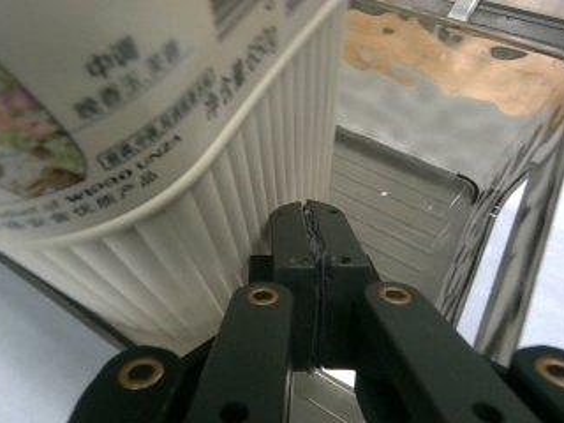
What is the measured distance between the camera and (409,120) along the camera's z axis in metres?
0.189

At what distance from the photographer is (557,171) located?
0.359ft

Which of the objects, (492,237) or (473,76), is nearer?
(473,76)

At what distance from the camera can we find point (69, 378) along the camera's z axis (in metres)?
0.152

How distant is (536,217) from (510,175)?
5.6 cm

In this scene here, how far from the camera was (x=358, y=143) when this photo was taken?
0.209 meters

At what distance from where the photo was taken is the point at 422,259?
17.6 centimetres

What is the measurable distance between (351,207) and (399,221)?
24mm

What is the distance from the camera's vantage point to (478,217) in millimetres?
173

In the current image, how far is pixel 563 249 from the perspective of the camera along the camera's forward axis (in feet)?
0.585

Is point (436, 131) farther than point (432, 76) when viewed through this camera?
Yes

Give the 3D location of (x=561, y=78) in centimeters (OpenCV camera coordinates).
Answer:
(9.9, -4.7, 13.8)

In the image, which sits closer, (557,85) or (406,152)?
(557,85)

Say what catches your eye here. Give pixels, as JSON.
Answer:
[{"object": "cream bottle", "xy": [117, 133]}, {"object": "clear caddy", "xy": [517, 168]}]

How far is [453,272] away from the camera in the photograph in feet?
0.549

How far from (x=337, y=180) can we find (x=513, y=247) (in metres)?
0.100

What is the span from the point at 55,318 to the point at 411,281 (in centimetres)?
15.7

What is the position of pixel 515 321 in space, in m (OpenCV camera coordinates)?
(0.051, 0.024, 0.085)
